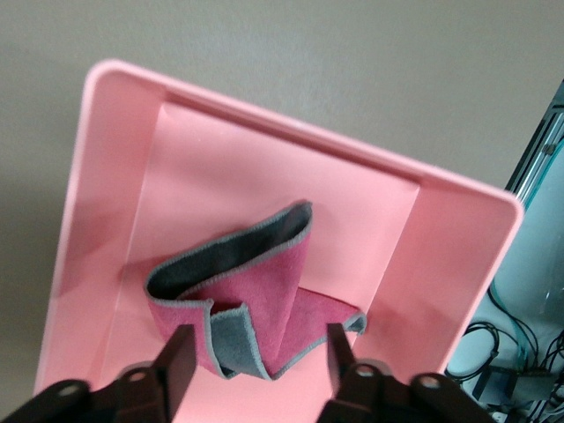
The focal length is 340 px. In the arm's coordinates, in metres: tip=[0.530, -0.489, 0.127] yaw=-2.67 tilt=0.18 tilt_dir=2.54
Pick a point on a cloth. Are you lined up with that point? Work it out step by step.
Cloth: at (264, 283)
Going straight down, the gripper lands at: (255, 243)
Offset right in the picture ≈ 0.006 m
Offset up in the picture ≈ -0.026 m
Picture right, in the arm's axes = (cos(yaw), sin(yaw)) = (cos(-2.67), sin(-2.67)) = (-0.891, -0.454)
Picture up, in the arm's axes = (-sin(yaw), cos(yaw)) = (0.454, -0.891)
Move = offset right · picture right + offset up · picture up = 0.006 · (-0.891, -0.454) + (-0.026) · (0.454, -0.891) = (-0.017, 0.020) m
Goal = tip + move = (0.530, -0.489) + (-0.017, 0.020) = (0.513, -0.469) m
Length of the move = √((-0.017)² + 0.020²) = 0.026 m
Lined up (within 0.02 m)? 0.026 ≥ 0.02, so no
